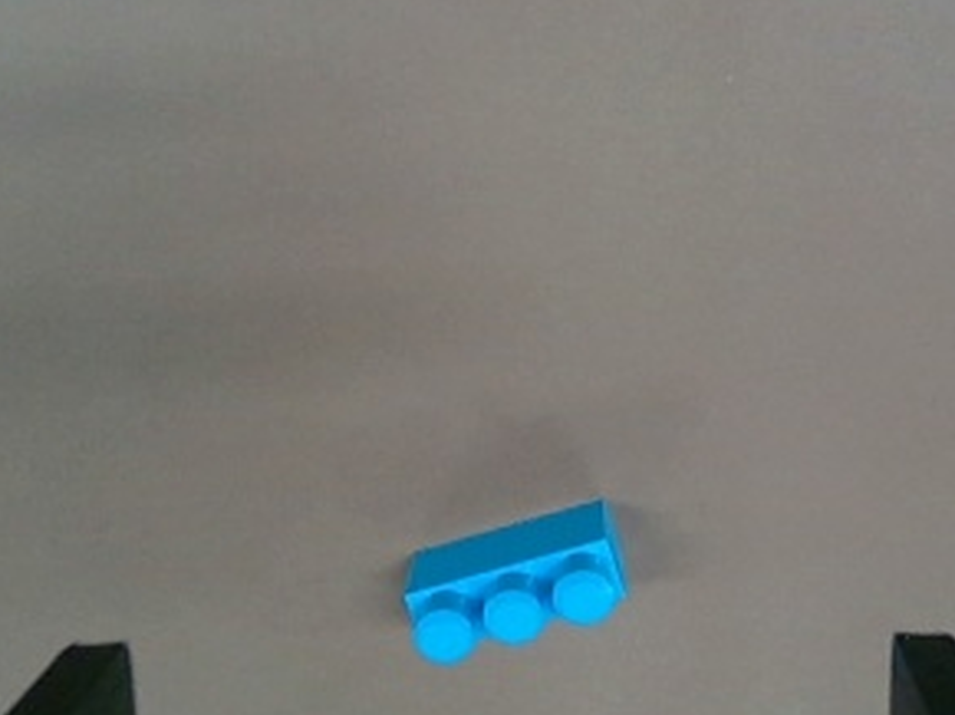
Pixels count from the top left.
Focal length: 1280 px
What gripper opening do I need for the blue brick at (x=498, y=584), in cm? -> around 5.3 cm
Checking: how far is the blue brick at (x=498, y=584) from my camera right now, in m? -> around 0.564 m
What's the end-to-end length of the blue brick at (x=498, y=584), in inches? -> around 3.8 in
